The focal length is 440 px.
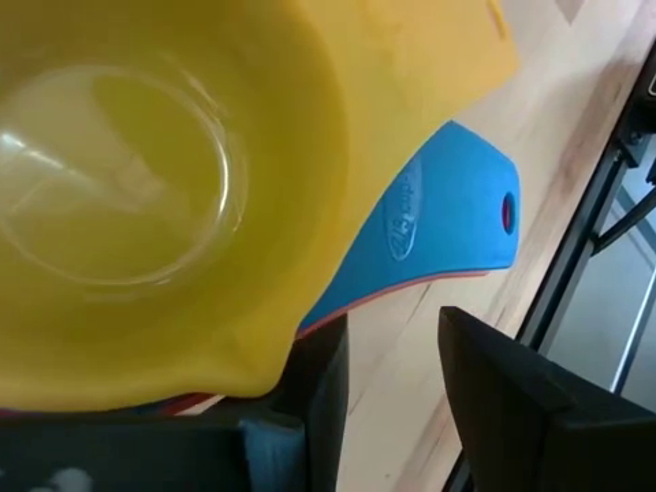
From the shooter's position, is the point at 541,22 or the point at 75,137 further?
the point at 541,22

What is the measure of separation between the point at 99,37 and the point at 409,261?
0.264 feet

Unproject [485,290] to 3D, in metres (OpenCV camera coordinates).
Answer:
(0.069, 0.020, 0.191)

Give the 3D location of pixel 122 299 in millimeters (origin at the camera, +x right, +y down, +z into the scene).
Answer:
(-42, 11, 94)

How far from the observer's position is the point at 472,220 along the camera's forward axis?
0.120 m

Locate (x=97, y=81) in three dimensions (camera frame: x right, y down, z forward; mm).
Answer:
(-47, -34, 93)

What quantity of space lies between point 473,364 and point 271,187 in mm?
56

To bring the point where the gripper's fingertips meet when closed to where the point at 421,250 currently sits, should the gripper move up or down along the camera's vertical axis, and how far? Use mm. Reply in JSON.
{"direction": "up", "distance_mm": 19}

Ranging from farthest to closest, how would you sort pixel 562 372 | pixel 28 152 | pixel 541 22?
pixel 541 22 > pixel 28 152 > pixel 562 372

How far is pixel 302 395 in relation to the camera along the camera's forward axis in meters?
0.064

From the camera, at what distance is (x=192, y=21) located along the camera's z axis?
9.1 centimetres

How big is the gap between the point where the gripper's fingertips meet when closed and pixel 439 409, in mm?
90

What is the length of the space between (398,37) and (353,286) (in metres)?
0.052

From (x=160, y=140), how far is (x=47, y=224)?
2.8 centimetres

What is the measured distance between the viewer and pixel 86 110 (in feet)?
0.305

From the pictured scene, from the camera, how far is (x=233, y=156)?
0.341ft

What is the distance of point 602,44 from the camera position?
0.745 ft

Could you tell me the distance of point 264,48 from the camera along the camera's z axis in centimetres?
8.7

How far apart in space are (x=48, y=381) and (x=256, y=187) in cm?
5.4

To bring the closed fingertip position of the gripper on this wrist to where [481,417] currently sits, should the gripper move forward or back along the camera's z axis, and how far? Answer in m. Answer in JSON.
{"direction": "back", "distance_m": 0.031}

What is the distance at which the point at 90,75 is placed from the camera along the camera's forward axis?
9.2cm

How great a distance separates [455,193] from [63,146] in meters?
0.091

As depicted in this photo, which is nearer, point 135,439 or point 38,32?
point 135,439

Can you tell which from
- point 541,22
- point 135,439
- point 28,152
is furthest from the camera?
point 541,22

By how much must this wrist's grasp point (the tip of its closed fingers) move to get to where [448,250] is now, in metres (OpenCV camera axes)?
(0.015, -0.019, 0.005)

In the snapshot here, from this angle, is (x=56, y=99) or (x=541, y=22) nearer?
(x=56, y=99)

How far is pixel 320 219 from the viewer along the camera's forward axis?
0.276ft
